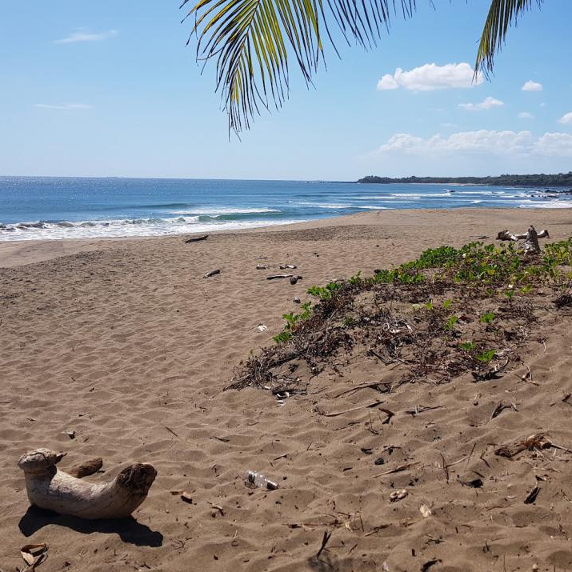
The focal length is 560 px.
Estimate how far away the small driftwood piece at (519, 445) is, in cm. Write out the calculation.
Edge pixels: (495, 454), (550, 438)
True size ≈ 39.1 cm
Size in pixels = √((550 - 495)² + (454 - 438)²) = 57 px
Depth = focal length × true size / size in pixels = 560 × 39.1 / 57 = 384.1 cm
